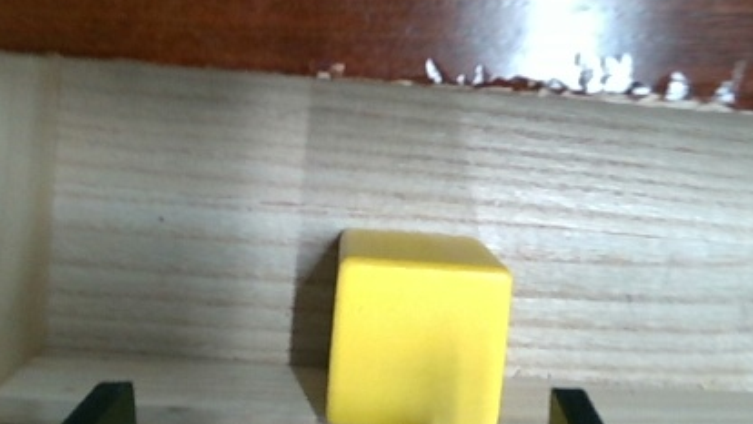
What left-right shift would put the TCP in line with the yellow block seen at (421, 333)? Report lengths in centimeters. 1.8 centimeters right.
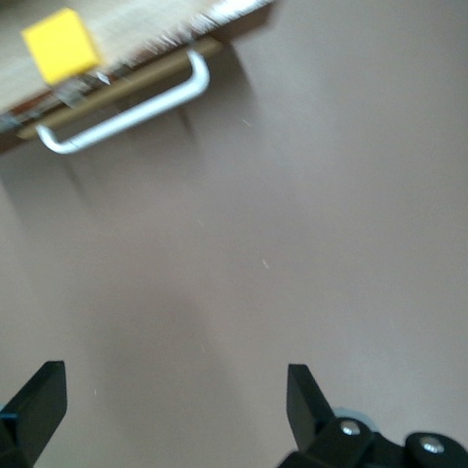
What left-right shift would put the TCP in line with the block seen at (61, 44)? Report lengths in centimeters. 11.3 centimeters left.
